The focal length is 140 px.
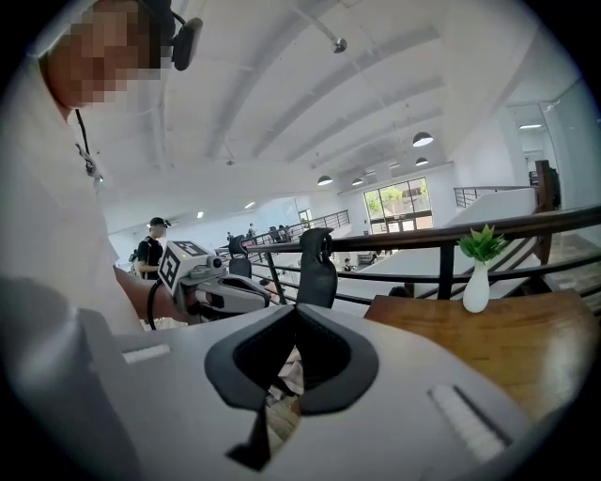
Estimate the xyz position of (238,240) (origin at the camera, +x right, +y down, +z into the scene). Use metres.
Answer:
(-0.518, 0.038, 1.234)

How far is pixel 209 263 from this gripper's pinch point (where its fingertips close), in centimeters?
18.8

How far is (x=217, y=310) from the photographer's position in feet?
0.61

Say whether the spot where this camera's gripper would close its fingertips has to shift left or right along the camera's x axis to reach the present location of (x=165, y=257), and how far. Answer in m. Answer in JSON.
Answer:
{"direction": "left", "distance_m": 0.218}

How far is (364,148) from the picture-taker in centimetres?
466.0

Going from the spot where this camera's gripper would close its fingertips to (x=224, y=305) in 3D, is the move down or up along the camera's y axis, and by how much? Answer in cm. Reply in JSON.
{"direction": "down", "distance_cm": 4.5}

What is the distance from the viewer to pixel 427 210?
4.98 meters

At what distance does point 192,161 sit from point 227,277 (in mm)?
4788

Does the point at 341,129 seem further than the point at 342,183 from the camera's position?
No

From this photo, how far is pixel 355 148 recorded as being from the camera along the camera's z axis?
14.986ft

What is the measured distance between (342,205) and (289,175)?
3.18m

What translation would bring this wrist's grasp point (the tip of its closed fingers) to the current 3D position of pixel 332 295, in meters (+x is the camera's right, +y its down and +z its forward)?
(0.156, 0.187, 0.441)

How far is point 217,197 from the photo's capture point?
4.11 m

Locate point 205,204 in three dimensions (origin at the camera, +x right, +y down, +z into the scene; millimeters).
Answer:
(-2829, -1008, 3933)

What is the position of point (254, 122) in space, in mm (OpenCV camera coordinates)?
(-1045, -2819, 2889)

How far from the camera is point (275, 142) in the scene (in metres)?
3.87

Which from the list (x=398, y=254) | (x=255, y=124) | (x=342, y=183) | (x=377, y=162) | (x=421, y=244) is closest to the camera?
(x=421, y=244)

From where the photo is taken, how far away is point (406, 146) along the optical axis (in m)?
4.26

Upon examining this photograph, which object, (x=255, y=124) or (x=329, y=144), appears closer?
(x=255, y=124)

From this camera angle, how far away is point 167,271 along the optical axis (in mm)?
188

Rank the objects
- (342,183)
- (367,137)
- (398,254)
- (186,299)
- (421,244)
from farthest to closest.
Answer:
1. (342,183)
2. (367,137)
3. (398,254)
4. (421,244)
5. (186,299)

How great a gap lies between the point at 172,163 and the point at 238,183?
211.7 cm

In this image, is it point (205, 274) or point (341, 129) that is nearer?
point (205, 274)

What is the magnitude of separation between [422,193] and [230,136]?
752.9cm

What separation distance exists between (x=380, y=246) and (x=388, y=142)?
19.256 ft

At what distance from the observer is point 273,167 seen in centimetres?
496.7

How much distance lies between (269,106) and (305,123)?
119.9 cm
